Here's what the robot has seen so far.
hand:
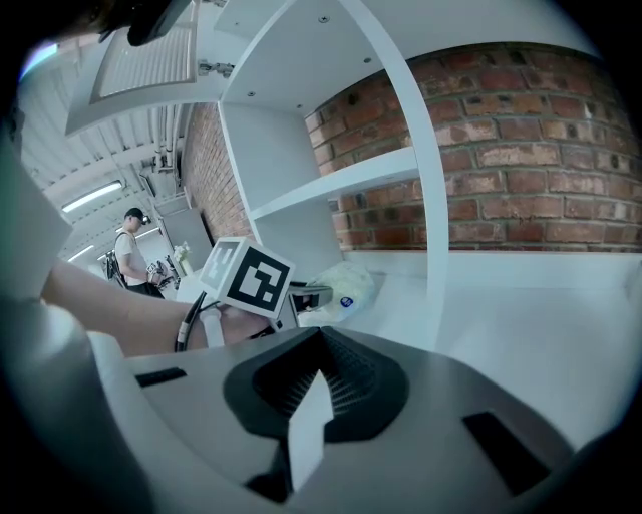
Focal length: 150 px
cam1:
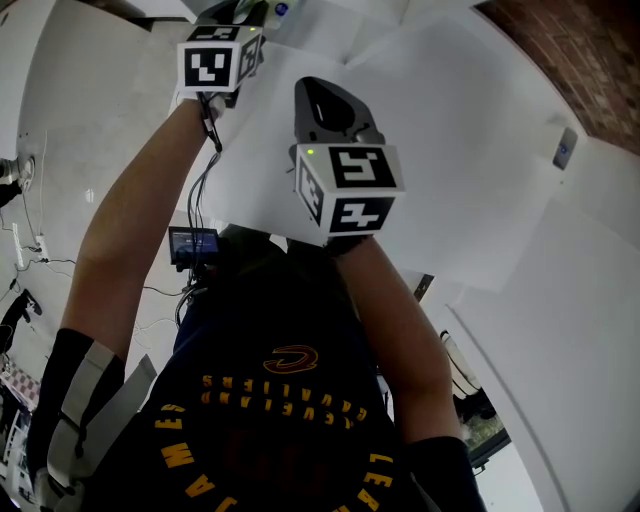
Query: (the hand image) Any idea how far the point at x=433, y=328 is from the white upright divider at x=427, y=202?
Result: 4.6 inches
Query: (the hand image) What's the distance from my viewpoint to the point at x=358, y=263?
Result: 17.1 inches
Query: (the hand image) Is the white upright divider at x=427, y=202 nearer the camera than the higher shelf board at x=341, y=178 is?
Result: yes
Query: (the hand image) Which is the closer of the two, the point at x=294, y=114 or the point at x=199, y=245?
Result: the point at x=294, y=114
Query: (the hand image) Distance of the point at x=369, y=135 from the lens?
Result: 13.3 inches
